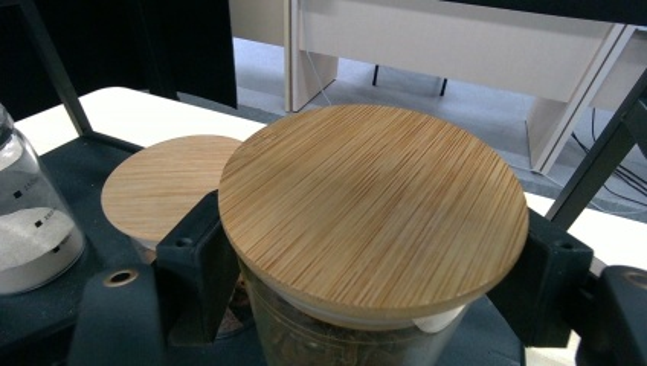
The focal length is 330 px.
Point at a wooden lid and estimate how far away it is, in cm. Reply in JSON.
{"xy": [374, 209], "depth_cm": 5.9}
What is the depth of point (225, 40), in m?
1.17
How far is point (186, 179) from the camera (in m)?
0.14
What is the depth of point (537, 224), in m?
0.07
